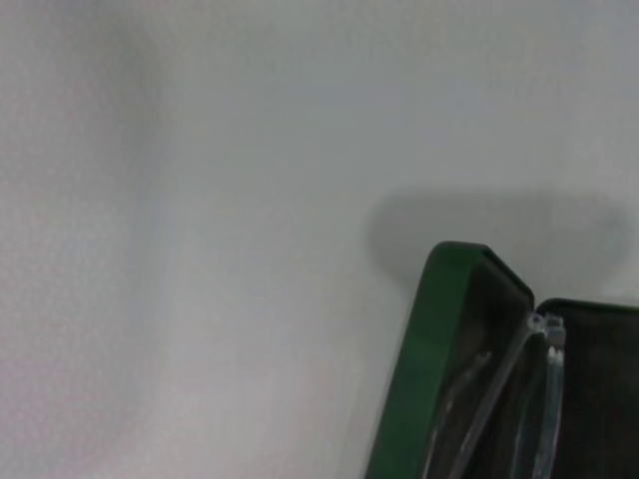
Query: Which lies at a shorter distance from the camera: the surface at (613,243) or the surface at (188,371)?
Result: surface at (188,371)
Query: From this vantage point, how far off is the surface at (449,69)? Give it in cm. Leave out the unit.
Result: 24.3
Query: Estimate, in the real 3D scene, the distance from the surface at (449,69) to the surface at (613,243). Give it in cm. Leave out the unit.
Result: 9.8
